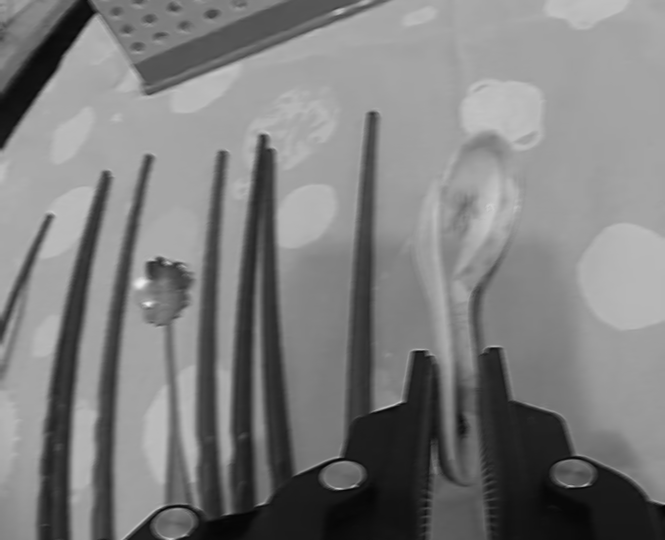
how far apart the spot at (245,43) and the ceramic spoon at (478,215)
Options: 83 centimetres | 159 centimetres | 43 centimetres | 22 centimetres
22 centimetres
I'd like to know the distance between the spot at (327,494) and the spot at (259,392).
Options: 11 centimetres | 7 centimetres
11 centimetres
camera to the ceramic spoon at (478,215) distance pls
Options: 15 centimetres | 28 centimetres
15 centimetres
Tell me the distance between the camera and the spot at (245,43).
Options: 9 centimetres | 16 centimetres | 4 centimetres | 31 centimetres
31 centimetres
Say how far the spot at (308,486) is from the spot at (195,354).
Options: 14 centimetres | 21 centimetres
14 centimetres
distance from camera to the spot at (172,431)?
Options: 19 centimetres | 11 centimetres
19 centimetres
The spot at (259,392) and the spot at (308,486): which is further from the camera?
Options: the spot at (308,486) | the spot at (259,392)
the spot at (259,392)
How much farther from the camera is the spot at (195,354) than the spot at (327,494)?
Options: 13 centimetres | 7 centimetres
13 centimetres
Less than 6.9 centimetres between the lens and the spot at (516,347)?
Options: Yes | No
No
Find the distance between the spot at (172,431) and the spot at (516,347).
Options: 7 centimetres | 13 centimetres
13 centimetres
